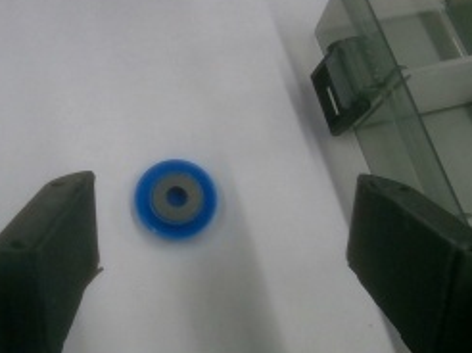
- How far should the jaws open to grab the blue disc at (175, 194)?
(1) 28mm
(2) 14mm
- (1)
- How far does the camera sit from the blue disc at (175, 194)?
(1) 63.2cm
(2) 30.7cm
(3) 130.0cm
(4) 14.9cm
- (4)
